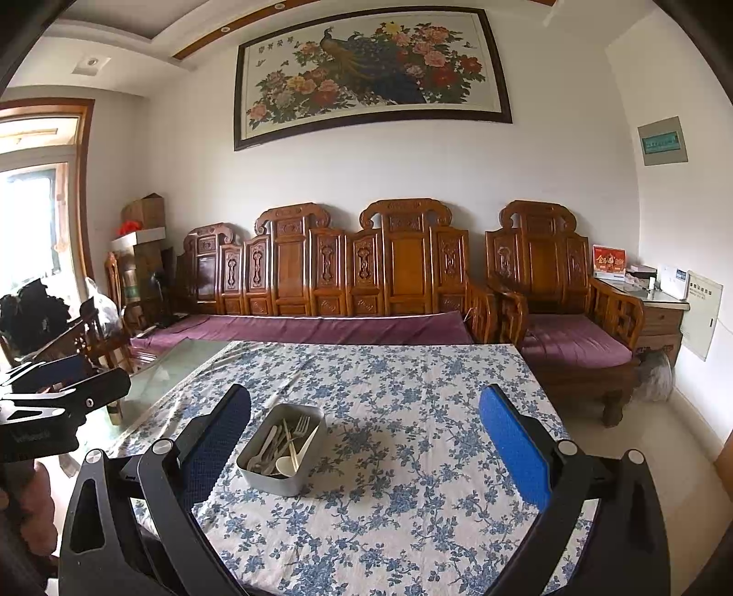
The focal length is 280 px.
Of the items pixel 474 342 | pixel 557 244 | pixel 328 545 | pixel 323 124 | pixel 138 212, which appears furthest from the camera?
pixel 138 212

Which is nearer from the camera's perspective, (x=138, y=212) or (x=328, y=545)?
(x=328, y=545)

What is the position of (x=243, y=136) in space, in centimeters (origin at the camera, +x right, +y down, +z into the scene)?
(-83.4, -118.8, 154.2)

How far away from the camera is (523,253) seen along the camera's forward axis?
138.9cm

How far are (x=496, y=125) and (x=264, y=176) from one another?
1.487 meters

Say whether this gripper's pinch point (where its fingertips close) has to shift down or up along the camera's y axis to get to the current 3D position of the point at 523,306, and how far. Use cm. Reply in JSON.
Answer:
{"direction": "up", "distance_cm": 5.0}

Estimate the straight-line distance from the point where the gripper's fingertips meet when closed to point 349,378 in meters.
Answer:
0.665

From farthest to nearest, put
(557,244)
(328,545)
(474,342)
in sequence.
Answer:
(557,244) → (474,342) → (328,545)

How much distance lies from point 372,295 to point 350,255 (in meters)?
0.262

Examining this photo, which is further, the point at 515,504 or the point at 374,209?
the point at 374,209

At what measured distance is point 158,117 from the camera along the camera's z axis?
5.205ft

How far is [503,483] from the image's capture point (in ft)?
1.250

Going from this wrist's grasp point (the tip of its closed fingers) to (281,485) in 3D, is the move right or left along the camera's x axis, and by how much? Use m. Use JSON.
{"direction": "left", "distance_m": 0.139}

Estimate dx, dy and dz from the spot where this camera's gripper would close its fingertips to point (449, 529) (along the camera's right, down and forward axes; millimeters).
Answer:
(127, 297, 189)

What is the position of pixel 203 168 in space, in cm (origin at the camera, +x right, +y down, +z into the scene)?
(-121.4, -105.8, 167.3)

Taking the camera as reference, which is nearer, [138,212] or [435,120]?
[435,120]

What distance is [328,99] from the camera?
138.1 centimetres

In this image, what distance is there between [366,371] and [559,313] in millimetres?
1248

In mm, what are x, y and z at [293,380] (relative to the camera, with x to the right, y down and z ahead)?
(-204, 203, 776)

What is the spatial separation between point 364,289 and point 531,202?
110.9cm

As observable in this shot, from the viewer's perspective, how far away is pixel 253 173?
1629 millimetres

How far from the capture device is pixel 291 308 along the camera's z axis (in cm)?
169.1

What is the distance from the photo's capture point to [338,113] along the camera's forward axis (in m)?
1.406

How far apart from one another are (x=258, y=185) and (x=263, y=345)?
3.917 ft

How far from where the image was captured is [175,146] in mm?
1650

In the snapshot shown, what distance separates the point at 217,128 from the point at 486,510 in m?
2.432

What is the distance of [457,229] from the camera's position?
4.789 ft
